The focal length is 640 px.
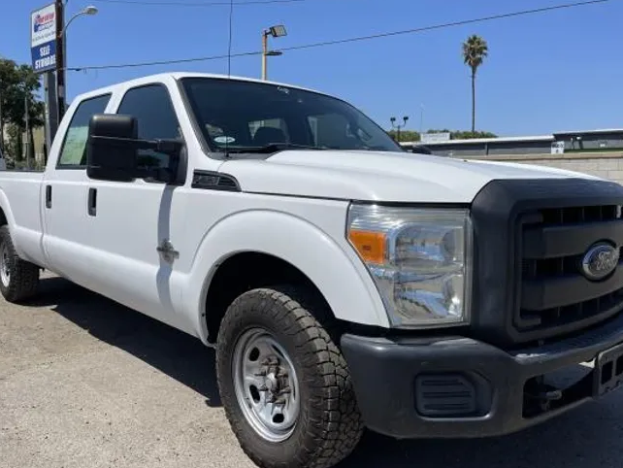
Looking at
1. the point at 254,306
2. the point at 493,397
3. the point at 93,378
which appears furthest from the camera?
the point at 93,378

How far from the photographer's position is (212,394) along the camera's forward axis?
4.01 m

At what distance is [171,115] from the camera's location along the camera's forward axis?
12.5ft

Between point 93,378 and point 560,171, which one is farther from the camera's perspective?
point 93,378

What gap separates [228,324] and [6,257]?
4.27 metres

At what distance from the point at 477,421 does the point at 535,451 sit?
1092 millimetres

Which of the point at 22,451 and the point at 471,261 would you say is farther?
the point at 22,451

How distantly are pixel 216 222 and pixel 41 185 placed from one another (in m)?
2.70

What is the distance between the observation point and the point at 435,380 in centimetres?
242

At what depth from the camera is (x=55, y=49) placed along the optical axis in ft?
78.1

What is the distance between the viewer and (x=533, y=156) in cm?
1676

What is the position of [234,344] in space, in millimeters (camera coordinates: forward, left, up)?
(3091, 373, -533)

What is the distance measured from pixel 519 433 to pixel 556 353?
1.17 m

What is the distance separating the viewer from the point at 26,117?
5012 centimetres

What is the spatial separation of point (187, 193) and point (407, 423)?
5.58ft

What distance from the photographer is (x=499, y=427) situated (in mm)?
2417

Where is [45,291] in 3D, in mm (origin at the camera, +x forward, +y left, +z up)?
(6878, 2868, -622)

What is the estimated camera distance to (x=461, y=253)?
244 cm

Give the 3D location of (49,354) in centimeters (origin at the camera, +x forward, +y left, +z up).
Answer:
(481, 197, -91)

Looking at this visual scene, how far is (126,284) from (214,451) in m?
1.29

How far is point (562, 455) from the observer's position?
3243 millimetres

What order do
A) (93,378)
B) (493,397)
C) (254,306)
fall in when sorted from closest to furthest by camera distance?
(493,397), (254,306), (93,378)

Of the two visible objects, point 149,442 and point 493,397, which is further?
point 149,442
